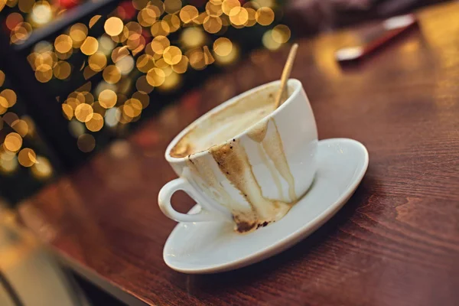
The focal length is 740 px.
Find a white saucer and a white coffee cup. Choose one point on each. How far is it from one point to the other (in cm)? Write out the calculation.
White saucer: at (279, 233), depth ~ 48.0 cm
White coffee cup: at (249, 164), depth ~ 48.5 cm
Offset across the image ~ 4.9 cm
Depth offset = 48.5 - 48.0 = 0.5 cm
Straight-line distance = sqrt(offset across the image**2 + depth offset**2) = sqrt(4.9**2 + 0.5**2) = 4.9 cm
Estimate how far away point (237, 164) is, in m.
0.48
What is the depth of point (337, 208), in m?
0.47
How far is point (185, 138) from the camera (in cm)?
54.5
